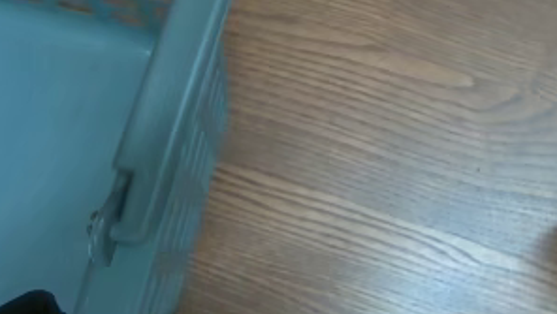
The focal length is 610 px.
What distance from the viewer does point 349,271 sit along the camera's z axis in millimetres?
441

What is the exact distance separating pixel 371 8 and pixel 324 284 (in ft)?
0.703

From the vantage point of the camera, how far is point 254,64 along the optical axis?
473mm

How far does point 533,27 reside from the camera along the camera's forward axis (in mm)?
462

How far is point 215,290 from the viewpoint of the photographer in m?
0.446

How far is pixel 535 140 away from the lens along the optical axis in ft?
1.464

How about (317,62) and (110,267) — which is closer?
(110,267)

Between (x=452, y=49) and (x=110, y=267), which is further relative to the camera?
(x=452, y=49)

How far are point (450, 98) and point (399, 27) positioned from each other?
2.75 inches

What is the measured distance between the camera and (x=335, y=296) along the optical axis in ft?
1.439

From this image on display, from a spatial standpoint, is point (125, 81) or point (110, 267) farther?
point (125, 81)

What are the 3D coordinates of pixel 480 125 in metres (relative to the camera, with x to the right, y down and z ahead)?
(0.155, -0.024, 0.452)

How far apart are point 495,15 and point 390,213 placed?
181mm

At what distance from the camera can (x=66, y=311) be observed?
426 millimetres

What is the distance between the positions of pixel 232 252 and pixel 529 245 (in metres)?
0.216

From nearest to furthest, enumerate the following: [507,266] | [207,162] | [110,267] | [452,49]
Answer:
[110,267] → [207,162] → [507,266] → [452,49]

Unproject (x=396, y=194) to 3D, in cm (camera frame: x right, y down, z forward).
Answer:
(8.8, 2.8, 44.8)

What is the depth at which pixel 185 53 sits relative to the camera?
18.1 centimetres

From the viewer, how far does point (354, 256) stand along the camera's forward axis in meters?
0.443

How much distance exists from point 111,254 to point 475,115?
1.110ft

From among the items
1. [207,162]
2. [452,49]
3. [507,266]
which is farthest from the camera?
[452,49]

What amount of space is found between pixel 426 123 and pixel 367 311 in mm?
144

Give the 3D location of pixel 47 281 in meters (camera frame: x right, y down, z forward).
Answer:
(-0.143, 0.078, 0.429)
